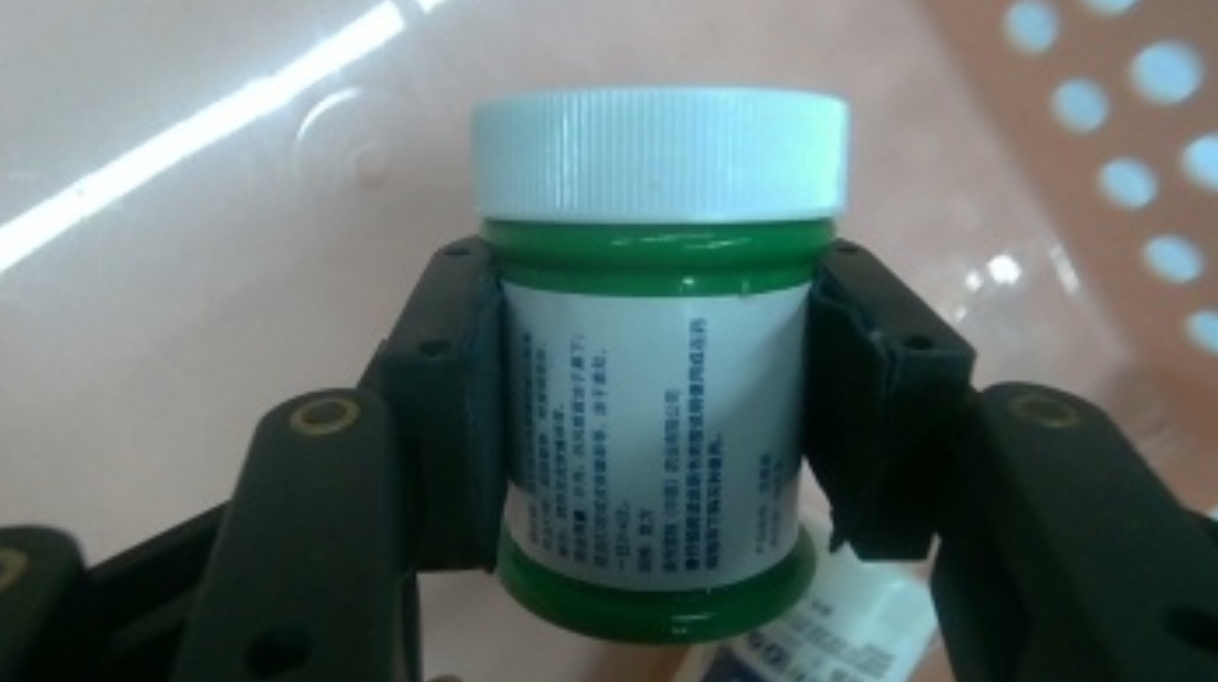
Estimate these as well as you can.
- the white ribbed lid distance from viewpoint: 3 in
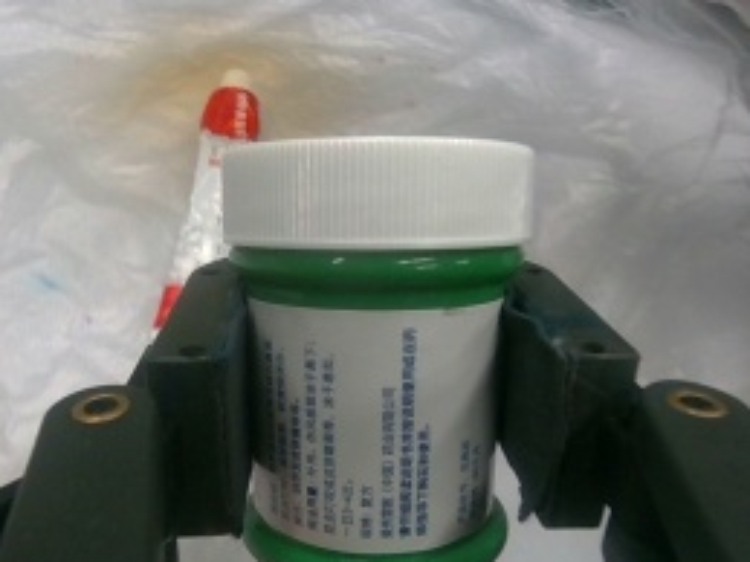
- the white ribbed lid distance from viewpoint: 3 in
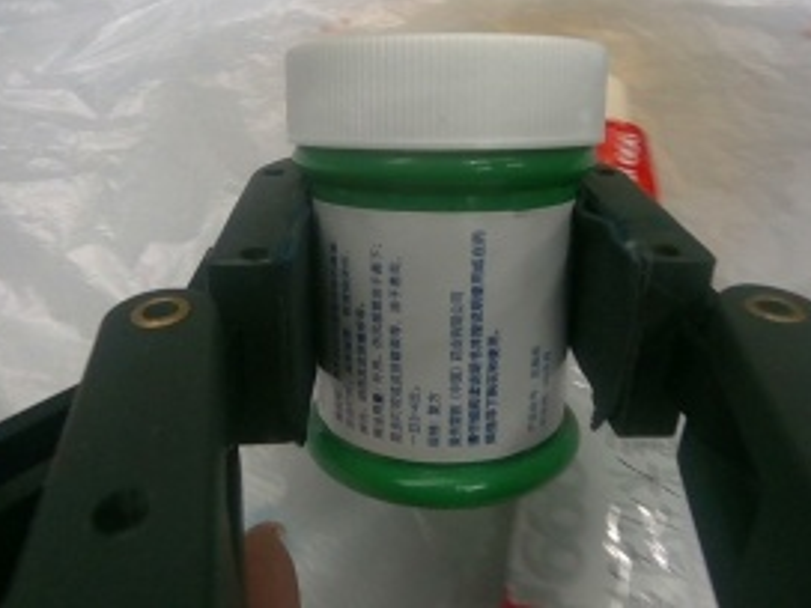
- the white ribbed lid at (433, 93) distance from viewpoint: 3 in
